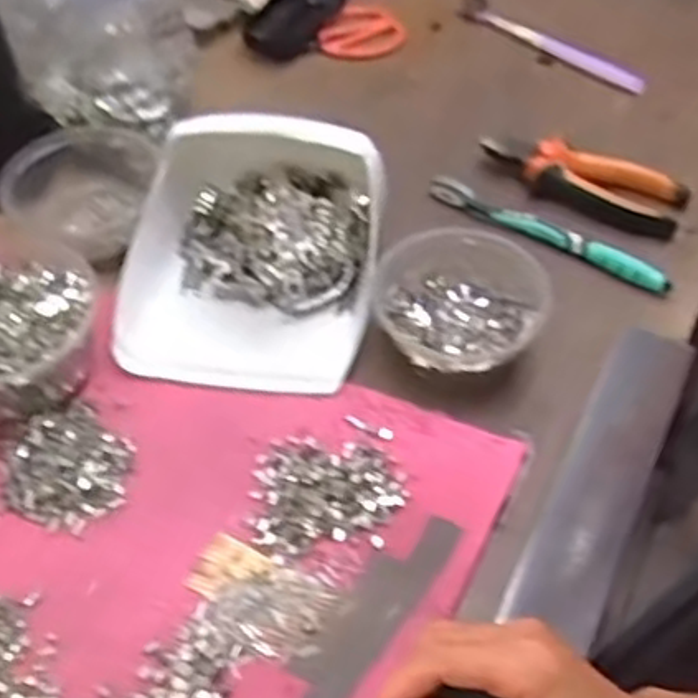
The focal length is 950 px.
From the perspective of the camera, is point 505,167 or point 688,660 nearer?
point 505,167

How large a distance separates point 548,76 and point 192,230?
1.143ft

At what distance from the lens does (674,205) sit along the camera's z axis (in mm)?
686

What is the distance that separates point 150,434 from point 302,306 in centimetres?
13.0

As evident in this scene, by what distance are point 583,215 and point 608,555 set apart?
0.877 feet

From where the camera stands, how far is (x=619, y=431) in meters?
0.555

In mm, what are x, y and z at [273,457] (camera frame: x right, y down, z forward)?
(-43, 62, 539)

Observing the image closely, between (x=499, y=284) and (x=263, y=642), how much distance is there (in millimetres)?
274

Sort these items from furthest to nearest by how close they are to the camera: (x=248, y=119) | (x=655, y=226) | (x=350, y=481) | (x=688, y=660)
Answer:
1. (x=688, y=660)
2. (x=655, y=226)
3. (x=248, y=119)
4. (x=350, y=481)

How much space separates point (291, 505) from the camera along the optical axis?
51.5cm

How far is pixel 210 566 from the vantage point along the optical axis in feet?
1.643

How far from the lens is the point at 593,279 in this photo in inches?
25.28

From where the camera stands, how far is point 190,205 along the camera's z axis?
2.209 feet

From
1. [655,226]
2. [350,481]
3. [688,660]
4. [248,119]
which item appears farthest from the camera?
[688,660]

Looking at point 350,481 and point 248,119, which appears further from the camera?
point 248,119

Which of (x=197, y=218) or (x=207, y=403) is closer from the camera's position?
(x=207, y=403)

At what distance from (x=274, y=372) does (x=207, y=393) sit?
0.043 m

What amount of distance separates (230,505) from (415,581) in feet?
0.361

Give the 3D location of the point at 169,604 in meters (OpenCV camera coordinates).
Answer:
(-0.092, 0.131, 0.489)

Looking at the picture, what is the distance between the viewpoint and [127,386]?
0.577 m

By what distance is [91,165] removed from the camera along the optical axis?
710 mm

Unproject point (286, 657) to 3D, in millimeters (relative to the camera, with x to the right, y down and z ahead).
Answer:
(-31, 153, 468)

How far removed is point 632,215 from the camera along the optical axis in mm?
673
